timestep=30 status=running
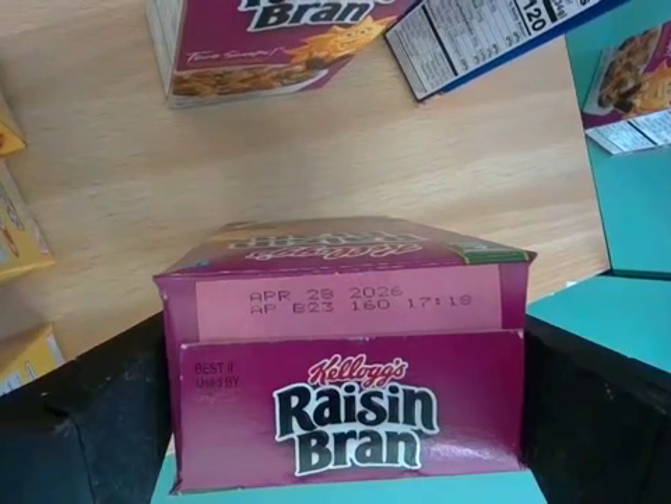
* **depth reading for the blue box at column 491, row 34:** 183 mm
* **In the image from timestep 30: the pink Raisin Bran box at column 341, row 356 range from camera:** 87 mm
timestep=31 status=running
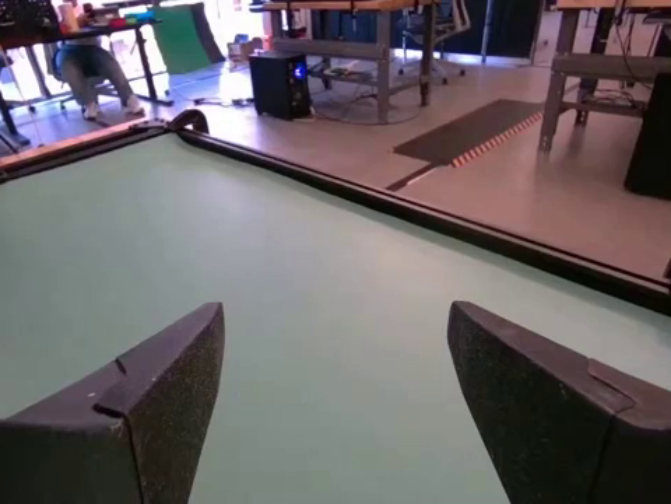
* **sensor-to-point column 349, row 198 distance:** 542 mm
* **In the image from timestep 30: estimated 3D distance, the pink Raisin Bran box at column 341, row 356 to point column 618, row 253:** 365 mm
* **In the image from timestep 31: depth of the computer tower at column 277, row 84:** 3222 mm
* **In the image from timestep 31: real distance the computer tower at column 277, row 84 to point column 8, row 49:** 1623 mm
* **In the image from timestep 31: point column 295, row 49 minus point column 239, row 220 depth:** 2714 mm
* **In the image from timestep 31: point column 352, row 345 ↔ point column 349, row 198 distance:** 238 mm
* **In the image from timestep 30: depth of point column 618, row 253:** 375 mm
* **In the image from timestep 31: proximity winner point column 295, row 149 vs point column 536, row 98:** point column 295, row 149
